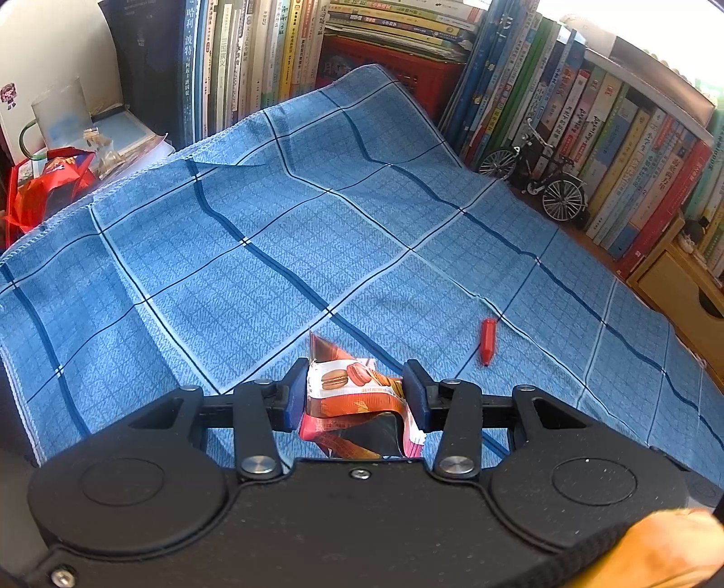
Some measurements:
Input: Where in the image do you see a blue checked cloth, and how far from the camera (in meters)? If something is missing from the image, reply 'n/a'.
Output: (271, 253), 0.290 m
